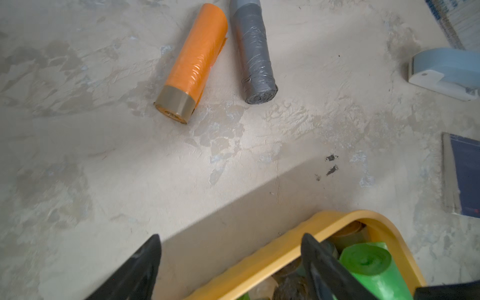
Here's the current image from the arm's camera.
Is the grey roll at pixel (255,52) to the left of the fingers? (Y/N) N
Which way should the gripper move sideways to get away from the orange roll at pixel (197,59), left or right? right
To avoid the orange roll at pixel (197,59), does the gripper need to move down or up in the image? down
